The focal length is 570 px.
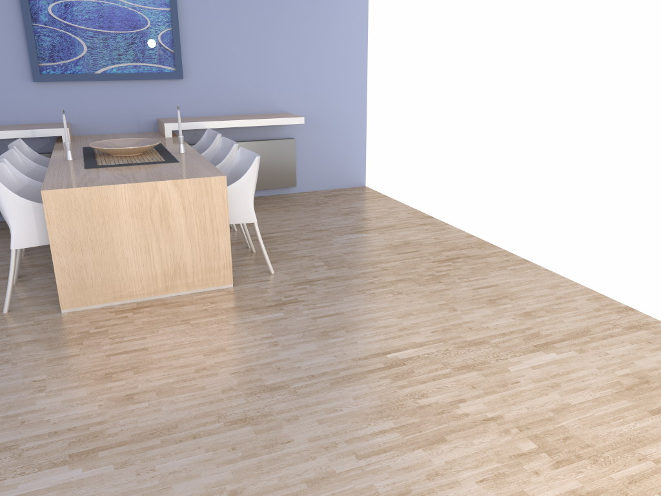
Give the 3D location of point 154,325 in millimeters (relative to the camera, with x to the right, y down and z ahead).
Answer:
(-964, 423, 3137)

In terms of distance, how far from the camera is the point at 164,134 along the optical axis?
5.03 meters

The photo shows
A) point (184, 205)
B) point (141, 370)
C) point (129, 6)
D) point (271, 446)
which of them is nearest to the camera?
point (271, 446)

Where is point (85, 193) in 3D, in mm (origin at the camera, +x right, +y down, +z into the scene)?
(-1348, -300, 3150)

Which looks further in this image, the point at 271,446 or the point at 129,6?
the point at 129,6

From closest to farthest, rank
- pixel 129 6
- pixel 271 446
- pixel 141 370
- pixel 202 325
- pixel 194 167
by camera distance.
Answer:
1. pixel 271 446
2. pixel 141 370
3. pixel 202 325
4. pixel 194 167
5. pixel 129 6

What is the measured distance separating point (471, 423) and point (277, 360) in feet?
3.15

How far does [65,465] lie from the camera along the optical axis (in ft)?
6.77

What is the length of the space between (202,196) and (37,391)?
1.39m

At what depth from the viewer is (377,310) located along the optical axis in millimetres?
3307

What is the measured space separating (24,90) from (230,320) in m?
3.21

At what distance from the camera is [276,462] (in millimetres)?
2076

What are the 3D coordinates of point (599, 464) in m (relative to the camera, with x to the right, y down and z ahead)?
(0.97, 0.78, 2.06)

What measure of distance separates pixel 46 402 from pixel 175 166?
5.69ft

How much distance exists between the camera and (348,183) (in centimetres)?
635

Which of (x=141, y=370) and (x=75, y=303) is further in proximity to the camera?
(x=75, y=303)

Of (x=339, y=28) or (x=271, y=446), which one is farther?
(x=339, y=28)

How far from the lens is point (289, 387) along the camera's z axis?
8.33 ft

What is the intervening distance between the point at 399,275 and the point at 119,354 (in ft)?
6.04

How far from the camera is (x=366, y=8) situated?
19.2 ft

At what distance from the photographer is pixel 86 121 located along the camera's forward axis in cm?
517

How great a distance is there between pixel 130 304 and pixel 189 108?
105 inches

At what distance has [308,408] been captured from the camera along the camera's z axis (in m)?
2.39
